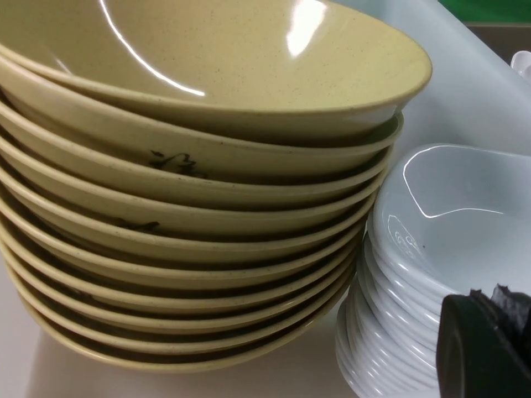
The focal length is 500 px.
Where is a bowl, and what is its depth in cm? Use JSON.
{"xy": [303, 72], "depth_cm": 33.8}
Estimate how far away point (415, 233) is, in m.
0.27
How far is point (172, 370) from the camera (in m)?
0.25
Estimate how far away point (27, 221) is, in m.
0.21
